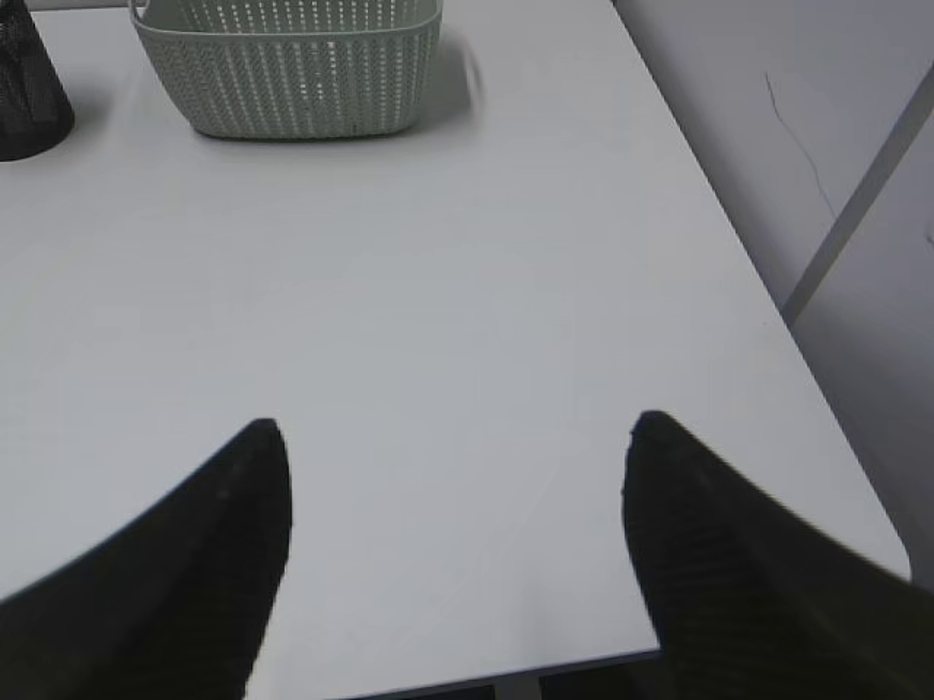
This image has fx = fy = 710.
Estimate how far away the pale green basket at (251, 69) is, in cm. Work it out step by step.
Real span ≈ 17.5 cm
Edges: (155, 69), (429, 69)
Span in pixels = 429 − 155 = 274 px
Distance from the camera = focal length × real span / span in pixels = 710 × 17.5 / 274 = 45.3 cm
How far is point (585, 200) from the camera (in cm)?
48.0
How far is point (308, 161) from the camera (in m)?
0.495
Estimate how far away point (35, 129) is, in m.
0.481
